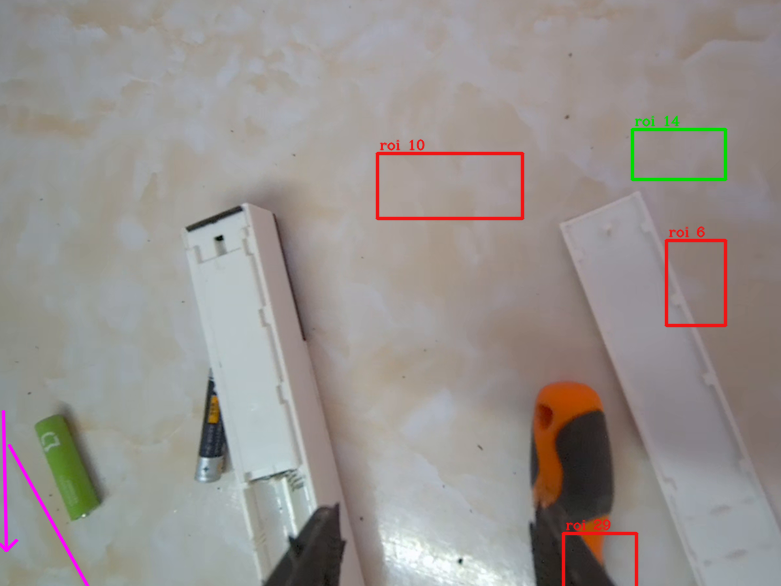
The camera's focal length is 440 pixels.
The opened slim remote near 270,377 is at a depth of 15.6 centimetres.
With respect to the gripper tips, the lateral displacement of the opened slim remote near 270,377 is 5.5 centimetres to the left.
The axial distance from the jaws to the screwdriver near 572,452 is 3.4 centimetres.
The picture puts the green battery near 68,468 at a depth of 19.0 centimetres.
